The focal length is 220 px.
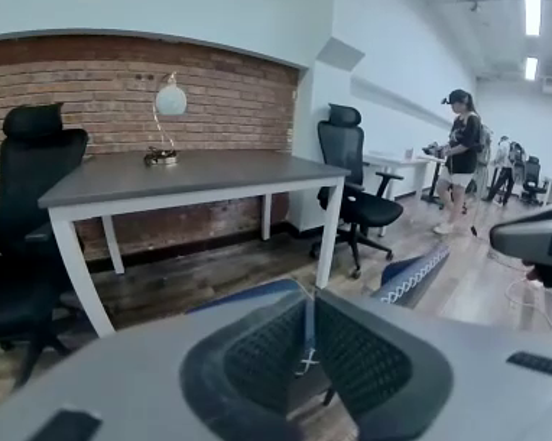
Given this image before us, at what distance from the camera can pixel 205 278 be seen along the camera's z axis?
138.6 centimetres

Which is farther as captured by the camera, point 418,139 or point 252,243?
point 418,139

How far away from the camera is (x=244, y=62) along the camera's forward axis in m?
1.230

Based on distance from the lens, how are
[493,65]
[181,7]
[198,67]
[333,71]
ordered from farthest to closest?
[493,65]
[333,71]
[198,67]
[181,7]

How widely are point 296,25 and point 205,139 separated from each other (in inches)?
40.28

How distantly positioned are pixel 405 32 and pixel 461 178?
6.022 feet

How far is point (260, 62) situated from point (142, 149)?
965 millimetres

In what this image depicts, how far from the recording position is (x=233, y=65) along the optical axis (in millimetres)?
1206

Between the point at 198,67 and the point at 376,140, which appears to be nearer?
the point at 198,67

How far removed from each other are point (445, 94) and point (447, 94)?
3.57 inches

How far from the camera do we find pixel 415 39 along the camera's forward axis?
1.767 meters

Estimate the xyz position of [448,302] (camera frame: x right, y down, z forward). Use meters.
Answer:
(1.075, 0.575, 1.120)

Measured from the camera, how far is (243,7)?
3.116 feet

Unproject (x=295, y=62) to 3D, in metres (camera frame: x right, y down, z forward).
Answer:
(0.108, -1.095, 1.273)

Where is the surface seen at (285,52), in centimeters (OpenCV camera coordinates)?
(3.1, -112.2, 120.5)

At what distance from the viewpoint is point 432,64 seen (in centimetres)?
211.0

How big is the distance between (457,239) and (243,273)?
2164 mm

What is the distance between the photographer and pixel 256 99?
4.539ft

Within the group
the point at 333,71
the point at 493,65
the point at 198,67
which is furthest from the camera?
the point at 493,65

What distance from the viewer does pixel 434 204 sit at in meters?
2.848

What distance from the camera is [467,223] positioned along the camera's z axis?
86.93 inches

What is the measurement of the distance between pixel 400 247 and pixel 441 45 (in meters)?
3.255

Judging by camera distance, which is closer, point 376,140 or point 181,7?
point 181,7
